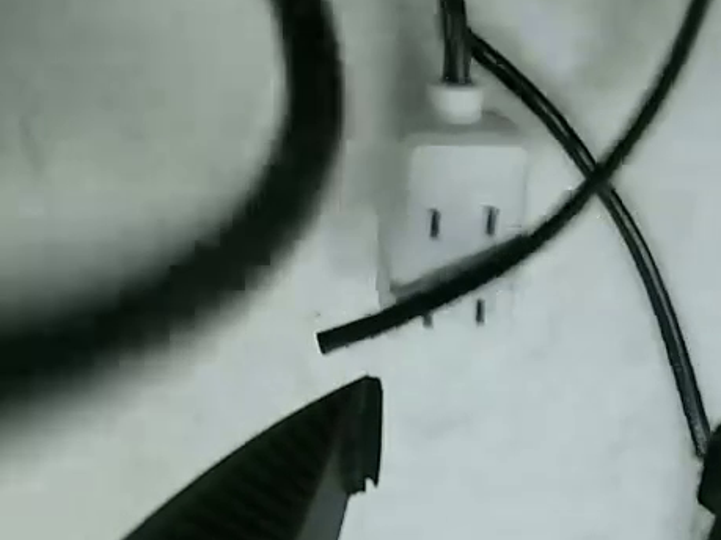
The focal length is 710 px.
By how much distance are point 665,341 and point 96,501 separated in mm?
181

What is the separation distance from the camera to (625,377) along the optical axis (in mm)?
198

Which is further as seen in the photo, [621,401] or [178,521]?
[621,401]

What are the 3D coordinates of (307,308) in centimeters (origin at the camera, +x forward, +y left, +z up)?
(19.4, 1.4, -1.0)

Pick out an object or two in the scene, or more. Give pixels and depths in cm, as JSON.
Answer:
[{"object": "white two-prong plug", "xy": [457, 203], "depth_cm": 13.9}]

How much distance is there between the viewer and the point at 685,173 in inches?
6.59

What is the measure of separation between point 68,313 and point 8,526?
3.66 inches

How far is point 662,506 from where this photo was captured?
221 mm

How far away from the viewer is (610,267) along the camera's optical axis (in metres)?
0.181

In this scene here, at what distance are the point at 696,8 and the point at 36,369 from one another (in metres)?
0.194

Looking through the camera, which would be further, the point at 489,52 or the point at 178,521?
the point at 489,52

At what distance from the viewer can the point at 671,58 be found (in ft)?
0.477

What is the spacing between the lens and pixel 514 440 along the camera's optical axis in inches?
8.35

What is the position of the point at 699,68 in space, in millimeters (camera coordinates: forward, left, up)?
(155, -75, 45)

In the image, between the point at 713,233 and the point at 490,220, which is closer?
the point at 490,220

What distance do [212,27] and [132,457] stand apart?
13.5cm

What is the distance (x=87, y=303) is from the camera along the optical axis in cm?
19.8

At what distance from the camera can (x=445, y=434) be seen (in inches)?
8.38
